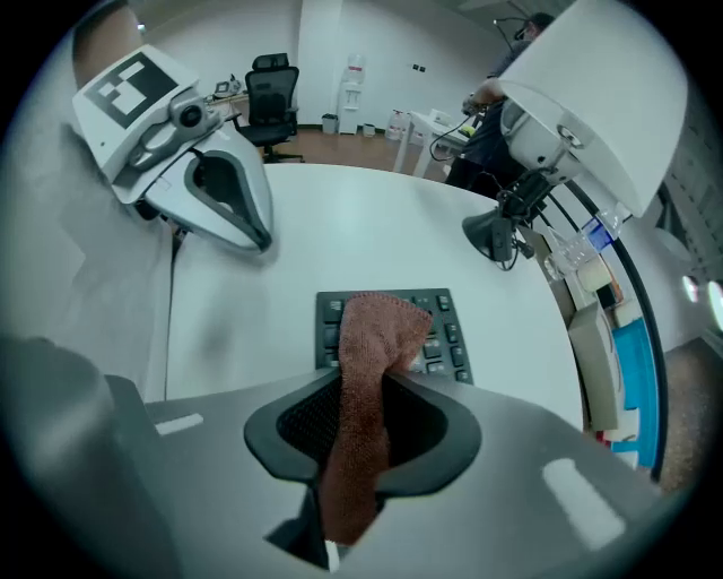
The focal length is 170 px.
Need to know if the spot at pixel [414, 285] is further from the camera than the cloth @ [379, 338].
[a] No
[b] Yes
[b] Yes
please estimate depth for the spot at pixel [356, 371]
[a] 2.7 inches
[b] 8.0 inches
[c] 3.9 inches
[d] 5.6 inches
[c] 3.9 inches
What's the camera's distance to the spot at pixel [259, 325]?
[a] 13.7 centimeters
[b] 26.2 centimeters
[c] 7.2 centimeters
[a] 13.7 centimeters
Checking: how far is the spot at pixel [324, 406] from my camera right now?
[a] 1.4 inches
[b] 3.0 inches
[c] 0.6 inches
[b] 3.0 inches
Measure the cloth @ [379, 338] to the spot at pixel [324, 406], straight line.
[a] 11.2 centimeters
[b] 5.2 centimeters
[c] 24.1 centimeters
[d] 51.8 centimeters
[b] 5.2 centimeters
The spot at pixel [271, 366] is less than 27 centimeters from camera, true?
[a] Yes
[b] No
[a] Yes
